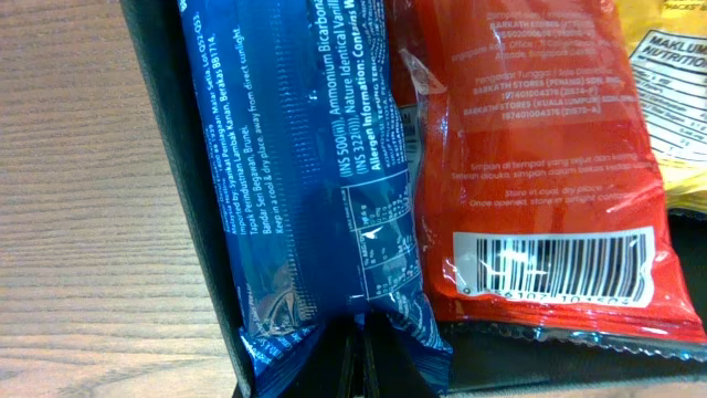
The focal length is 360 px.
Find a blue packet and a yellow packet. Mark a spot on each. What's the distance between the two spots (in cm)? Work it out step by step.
Blue packet: pixel (288, 56), depth ≈ 6.9 cm
Yellow packet: pixel (664, 23), depth ≈ 8.7 cm
Offset across the image ≈ 9.0 cm
Depth offset = 8.7 - 6.9 = 1.8 cm
Distance = sqrt(offset across the image^2 + depth offset^2) = sqrt(9.0^2 + 1.8^2) = 9.2 cm
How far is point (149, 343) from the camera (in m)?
0.183
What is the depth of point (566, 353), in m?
0.087
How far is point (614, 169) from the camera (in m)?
0.075
